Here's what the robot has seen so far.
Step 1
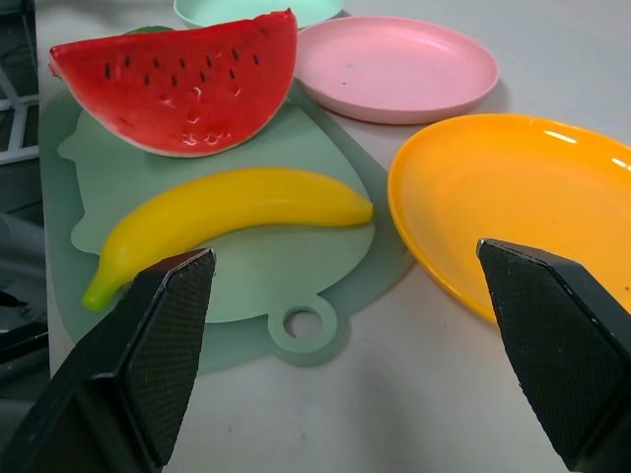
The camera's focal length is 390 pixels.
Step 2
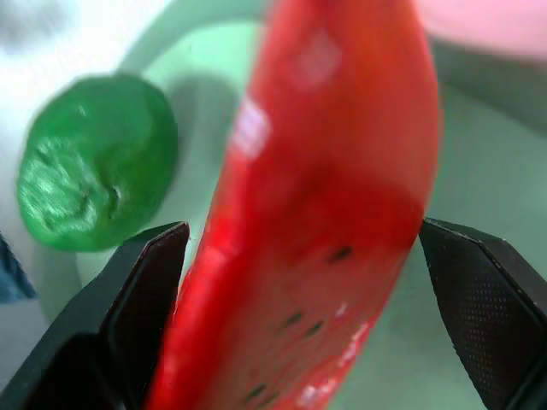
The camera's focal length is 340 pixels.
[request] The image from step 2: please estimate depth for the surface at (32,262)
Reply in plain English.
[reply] The camera is separated from the surface at (32,262) by 19.1 cm.
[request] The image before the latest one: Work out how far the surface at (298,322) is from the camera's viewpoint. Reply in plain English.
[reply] The estimated depth of the surface at (298,322) from the camera is 19.2 cm.
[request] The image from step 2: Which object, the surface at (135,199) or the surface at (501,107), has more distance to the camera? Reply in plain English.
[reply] Of the surface at (135,199) and the surface at (501,107), the one with the larger depth is the surface at (135,199).
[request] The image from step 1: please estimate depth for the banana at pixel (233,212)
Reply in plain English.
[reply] The camera is separated from the banana at pixel (233,212) by 20.8 cm.
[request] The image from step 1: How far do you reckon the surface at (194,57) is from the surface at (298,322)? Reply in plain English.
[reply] The distance of the surface at (194,57) from the surface at (298,322) is about 18.0 cm.
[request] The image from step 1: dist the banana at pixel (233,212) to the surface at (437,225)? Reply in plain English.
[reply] Between the banana at pixel (233,212) and the surface at (437,225), the distance is 12.0 cm.
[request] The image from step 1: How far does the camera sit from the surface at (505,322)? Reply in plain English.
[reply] The distance between the camera and the surface at (505,322) comes out to 8.8 cm.
